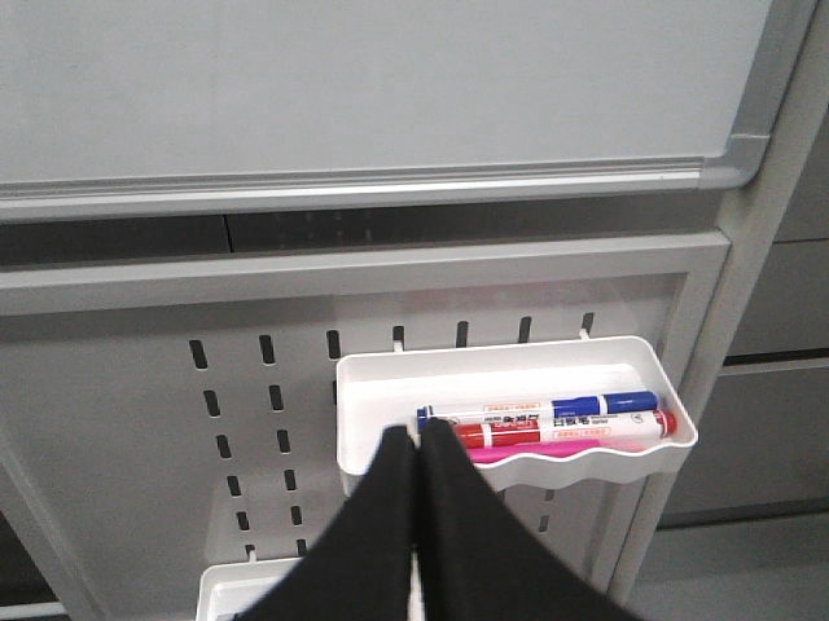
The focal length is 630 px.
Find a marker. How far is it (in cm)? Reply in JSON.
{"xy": [516, 410], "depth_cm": 37.3}
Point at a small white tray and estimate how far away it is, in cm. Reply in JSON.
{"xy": [381, 387], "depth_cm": 38.4}
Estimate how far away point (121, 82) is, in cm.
27.4
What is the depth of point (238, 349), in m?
0.38
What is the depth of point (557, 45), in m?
0.29
